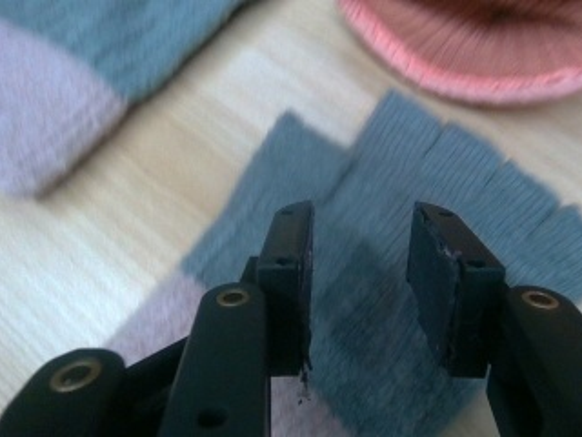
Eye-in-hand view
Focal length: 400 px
I'm checking: the spot at (530, 155) further than 28 cm from the camera? Yes or no?
=> no
Figure out the depth difference between the spot at (377, 60) and the closer spot at (493, 148)
=> 2.3 cm
Tell me the distance from the viewpoint to the spot at (57, 206).
=> 15.2 cm
depth from camera for the spot at (570, 370)
=> 4.9 cm
I need the actual distance from the spot at (377, 60) to the spot at (493, 148), not the on-screen one.
=> 6.0 cm
Farther one, the spot at (159, 181) or the spot at (100, 363)?
=> the spot at (159, 181)
